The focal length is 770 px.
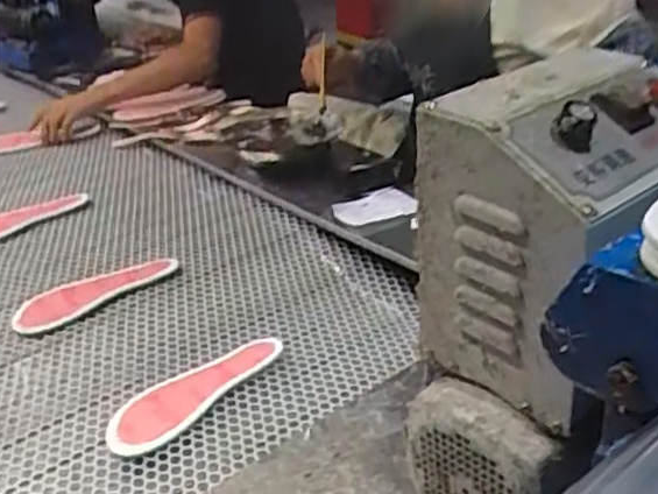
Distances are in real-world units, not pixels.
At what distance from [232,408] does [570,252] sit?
554mm

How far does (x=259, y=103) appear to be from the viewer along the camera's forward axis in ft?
4.83

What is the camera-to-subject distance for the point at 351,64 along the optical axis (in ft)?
5.24

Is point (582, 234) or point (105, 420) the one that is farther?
point (105, 420)

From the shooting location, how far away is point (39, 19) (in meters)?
1.96

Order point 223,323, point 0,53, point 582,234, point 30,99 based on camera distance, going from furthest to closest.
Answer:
point 0,53, point 30,99, point 223,323, point 582,234

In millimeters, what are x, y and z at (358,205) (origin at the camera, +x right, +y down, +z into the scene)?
(45, -63, 1181)

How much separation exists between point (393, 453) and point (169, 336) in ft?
1.41

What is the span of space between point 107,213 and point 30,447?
22.48 inches

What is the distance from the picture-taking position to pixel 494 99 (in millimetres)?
520

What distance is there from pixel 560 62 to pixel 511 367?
0.714 ft

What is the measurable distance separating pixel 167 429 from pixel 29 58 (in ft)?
4.57

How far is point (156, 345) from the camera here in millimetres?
1045

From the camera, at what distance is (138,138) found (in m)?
1.53

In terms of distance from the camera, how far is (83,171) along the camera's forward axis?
152.5 centimetres

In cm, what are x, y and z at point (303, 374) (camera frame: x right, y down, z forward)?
(-3.2, 15.9, 96.4)

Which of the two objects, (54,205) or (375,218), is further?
(54,205)

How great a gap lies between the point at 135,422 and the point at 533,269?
545 millimetres

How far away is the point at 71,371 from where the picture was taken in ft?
3.15

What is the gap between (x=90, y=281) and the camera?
111.4 centimetres

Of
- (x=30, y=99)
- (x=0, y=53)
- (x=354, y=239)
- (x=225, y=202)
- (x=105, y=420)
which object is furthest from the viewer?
(x=0, y=53)

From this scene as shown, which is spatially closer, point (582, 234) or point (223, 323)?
point (582, 234)

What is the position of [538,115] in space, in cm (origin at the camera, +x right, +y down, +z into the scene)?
(13.4, -8.4, 48.5)
